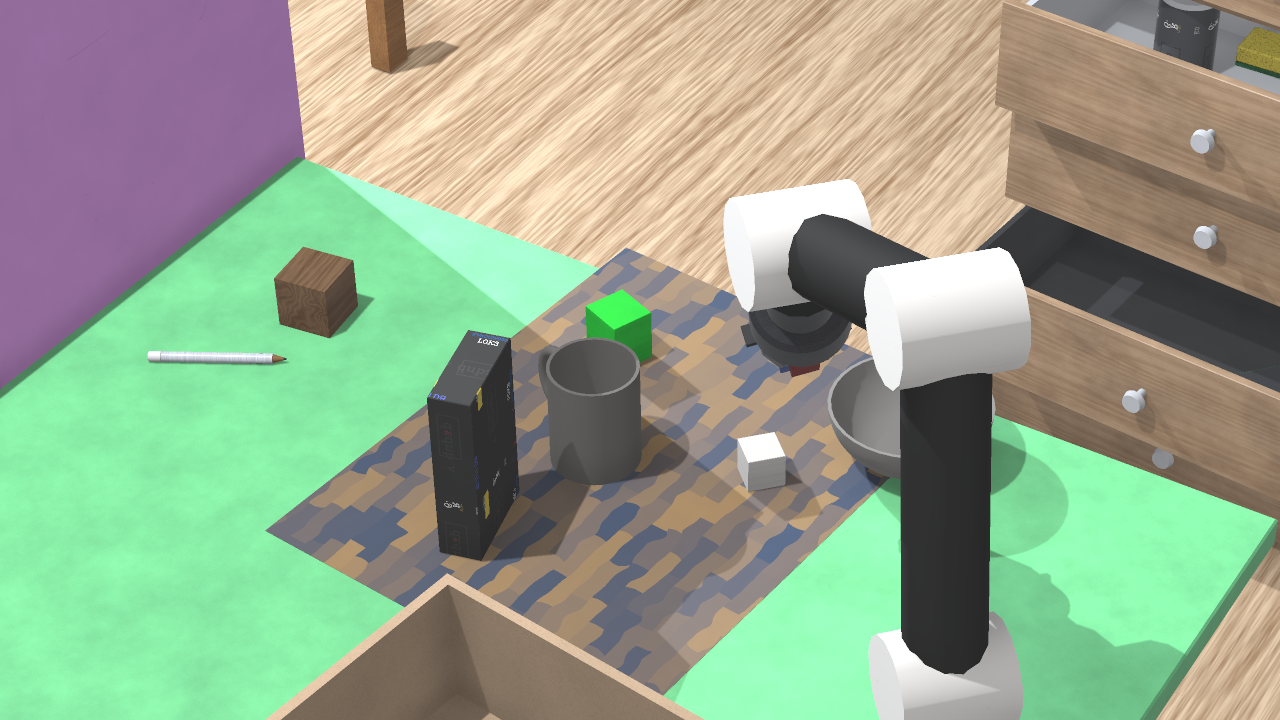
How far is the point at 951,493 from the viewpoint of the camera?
179.6cm

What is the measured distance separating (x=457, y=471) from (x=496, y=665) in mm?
194

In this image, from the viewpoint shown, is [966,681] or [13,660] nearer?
[966,681]

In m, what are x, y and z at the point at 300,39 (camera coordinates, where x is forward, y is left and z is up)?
(4.367, 0.539, 0.509)

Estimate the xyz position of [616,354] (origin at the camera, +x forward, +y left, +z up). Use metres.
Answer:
(2.356, 0.020, 0.005)

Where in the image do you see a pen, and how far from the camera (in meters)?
[213, 357], 2.489 meters

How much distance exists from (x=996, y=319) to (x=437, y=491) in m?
0.662

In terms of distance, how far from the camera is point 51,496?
2355mm

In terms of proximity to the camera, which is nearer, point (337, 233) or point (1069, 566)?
point (1069, 566)

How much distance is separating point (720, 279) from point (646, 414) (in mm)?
1439

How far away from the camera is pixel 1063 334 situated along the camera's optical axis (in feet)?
10.804

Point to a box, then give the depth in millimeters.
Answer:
[474, 444], 2206 millimeters

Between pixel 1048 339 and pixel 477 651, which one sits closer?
pixel 477 651

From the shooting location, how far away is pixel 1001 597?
7.346 feet

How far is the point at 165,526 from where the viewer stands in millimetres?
2323

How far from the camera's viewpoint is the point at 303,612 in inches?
88.13

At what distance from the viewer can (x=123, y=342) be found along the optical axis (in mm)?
2521

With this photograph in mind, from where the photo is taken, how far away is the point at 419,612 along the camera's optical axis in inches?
81.51

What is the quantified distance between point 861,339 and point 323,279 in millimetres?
1374
